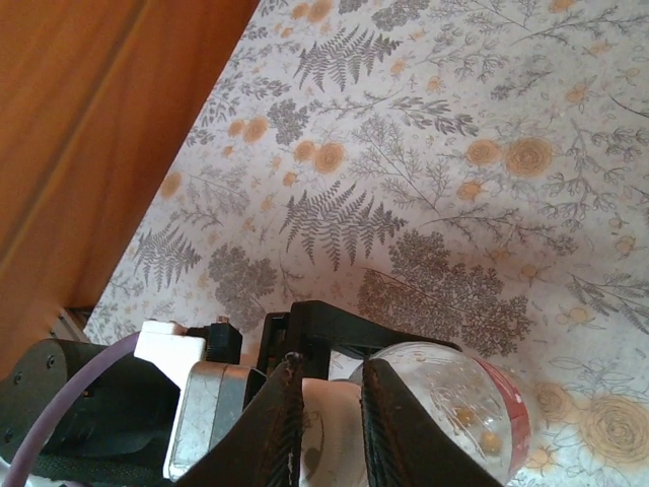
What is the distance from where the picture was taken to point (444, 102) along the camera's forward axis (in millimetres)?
408

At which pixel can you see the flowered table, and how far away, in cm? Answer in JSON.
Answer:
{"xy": [425, 152], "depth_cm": 40.2}

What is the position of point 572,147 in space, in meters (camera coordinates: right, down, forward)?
(0.208, -0.084, 0.330)

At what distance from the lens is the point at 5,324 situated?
60.4 cm

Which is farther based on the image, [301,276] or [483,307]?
[301,276]

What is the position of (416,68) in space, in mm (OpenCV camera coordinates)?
(101, -201, 441)

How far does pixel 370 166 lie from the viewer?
1.420ft

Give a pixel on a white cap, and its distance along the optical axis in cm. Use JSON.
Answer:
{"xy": [330, 438], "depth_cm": 10.3}

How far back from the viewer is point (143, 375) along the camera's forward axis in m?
0.209

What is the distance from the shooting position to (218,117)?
611mm

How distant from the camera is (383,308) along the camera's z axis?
0.373 m

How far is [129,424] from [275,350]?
0.084 m

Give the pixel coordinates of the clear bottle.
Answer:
(461, 411)

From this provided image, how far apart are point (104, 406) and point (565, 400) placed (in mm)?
295

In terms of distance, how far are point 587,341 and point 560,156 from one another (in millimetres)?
154

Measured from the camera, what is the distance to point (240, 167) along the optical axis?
1.792ft

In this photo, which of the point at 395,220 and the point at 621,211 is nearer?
the point at 621,211

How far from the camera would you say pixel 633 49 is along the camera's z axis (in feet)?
1.080

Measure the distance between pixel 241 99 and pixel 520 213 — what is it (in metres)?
0.436

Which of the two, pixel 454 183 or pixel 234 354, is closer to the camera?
pixel 234 354
